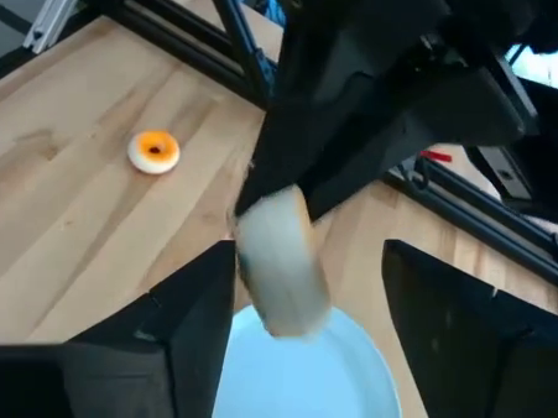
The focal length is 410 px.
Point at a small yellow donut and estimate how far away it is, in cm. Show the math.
Position in the image: (154, 150)
Endpoints: (128, 152), (180, 152)
Apparent span = 180 - 128 = 52 px
Actual span ≈ 5.1 cm
Distance from the camera = focal length × actual span / apparent span = 410 × 5.1 / 52 = 40.2 cm
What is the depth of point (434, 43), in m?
0.123
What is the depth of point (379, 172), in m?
0.118
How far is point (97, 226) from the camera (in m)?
0.358
